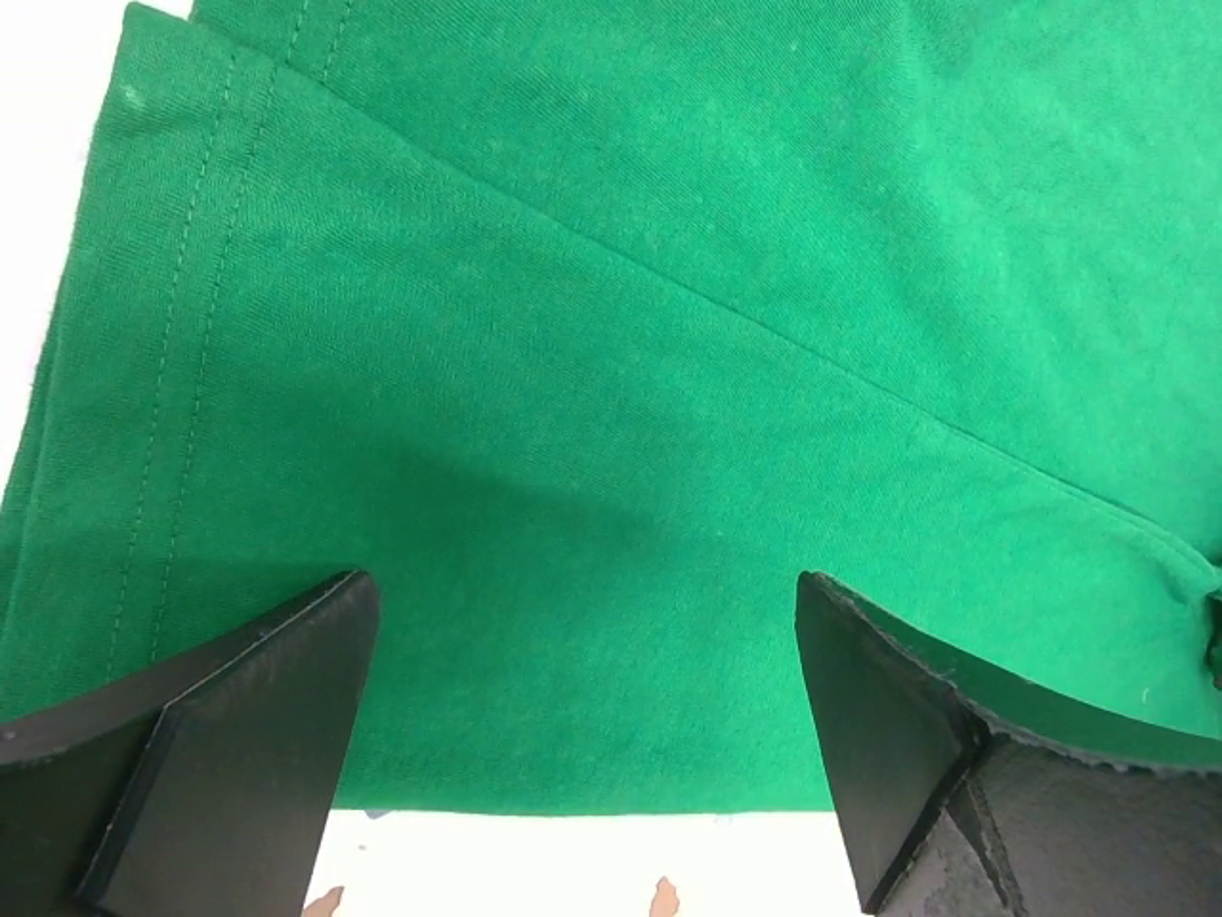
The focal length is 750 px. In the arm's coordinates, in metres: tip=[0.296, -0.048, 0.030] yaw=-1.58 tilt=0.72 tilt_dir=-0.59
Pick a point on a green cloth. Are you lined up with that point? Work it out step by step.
Green cloth: pixel (587, 319)
Where the gripper would land if lowered vertically: (546, 554)
Offset right in the image: about 0.011 m
Offset up in the image: about 0.051 m
Image right, in the arm's axes = (cos(yaw), sin(yaw)) = (cos(-1.58), sin(-1.58)) = (-0.009, -1.000)
Image up, in the arm's axes = (-sin(yaw), cos(yaw)) = (1.000, -0.009)
Move = offset right * image right + offset up * image up = 0.011 * (-0.009, -1.000) + 0.051 * (1.000, -0.009) = (0.051, -0.011) m
New position = tip + move = (0.296, -0.048) + (0.051, -0.011) = (0.347, -0.059) m
Distance to move = sqrt(0.051^2 + (-0.011)^2) = 0.052 m
Lined up (within 0.02 m)? 0.052 >= 0.02, so no
